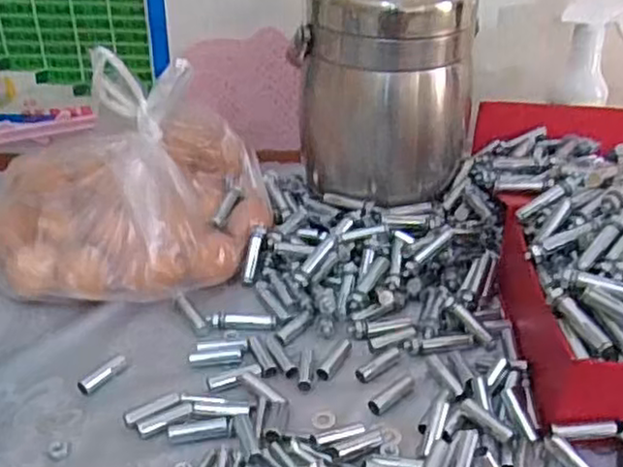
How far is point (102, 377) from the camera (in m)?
0.508
